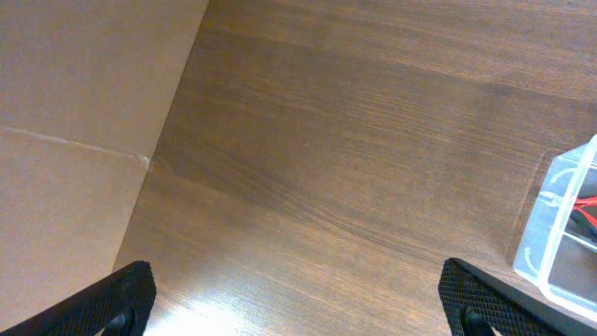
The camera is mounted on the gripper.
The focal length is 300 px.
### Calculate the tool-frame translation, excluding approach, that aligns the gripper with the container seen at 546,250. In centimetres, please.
right by 25.4 cm, then down by 13.9 cm

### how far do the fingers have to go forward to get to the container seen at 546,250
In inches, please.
approx. 6.7 in

